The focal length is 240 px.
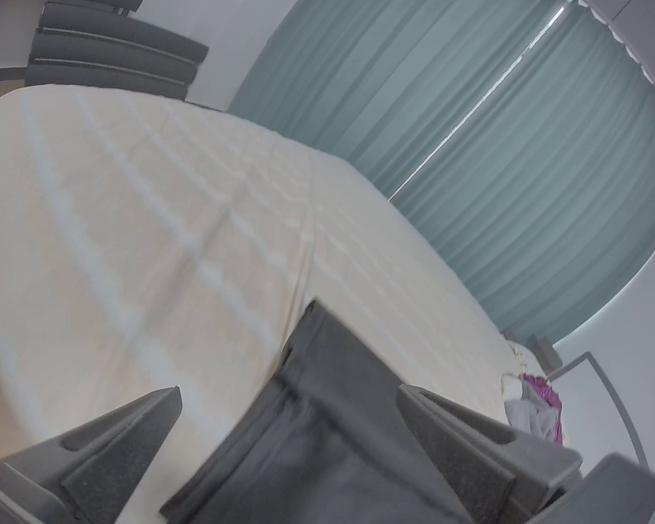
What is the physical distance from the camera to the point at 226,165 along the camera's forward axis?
1.034ft

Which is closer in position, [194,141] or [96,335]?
[96,335]

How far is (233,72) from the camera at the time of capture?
1.53 meters

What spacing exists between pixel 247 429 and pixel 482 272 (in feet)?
5.82

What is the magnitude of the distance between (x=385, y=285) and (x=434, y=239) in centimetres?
132.9

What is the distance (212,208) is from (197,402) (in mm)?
187

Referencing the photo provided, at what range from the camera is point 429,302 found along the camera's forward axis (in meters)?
0.52

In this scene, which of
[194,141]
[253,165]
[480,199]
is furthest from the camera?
[480,199]

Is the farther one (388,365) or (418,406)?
(388,365)

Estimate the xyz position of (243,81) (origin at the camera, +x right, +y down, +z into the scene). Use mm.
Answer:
(-670, -1593, 1681)

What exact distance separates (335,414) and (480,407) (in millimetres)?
390

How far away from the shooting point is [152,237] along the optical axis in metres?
0.15

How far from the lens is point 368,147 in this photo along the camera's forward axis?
1.54 metres

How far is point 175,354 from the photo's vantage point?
112mm

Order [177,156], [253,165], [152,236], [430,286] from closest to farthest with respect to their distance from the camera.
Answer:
[152,236], [177,156], [253,165], [430,286]

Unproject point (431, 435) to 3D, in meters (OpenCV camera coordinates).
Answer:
(0.038, 0.059, 0.068)

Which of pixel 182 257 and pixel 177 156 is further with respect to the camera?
pixel 177 156

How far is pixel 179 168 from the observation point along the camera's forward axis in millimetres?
232

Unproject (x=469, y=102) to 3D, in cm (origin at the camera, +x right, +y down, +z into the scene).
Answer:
(93.2, -101.1, 124.3)

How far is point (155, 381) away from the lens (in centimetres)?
9.4

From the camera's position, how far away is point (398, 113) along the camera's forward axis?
1.42 m

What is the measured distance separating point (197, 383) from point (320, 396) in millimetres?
84

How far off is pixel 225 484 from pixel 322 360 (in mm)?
113
